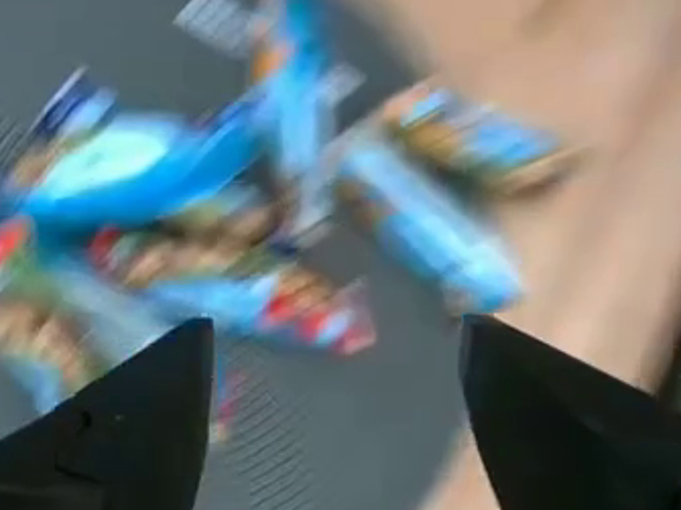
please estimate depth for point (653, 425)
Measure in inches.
Approx. 3 inches.
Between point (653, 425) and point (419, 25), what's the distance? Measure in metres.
Approx. 0.37 metres.
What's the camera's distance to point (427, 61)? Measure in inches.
Approx. 16 inches.
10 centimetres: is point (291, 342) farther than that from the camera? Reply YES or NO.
YES.
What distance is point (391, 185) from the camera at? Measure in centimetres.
Approx. 34 centimetres.
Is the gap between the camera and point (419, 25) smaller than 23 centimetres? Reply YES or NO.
NO.
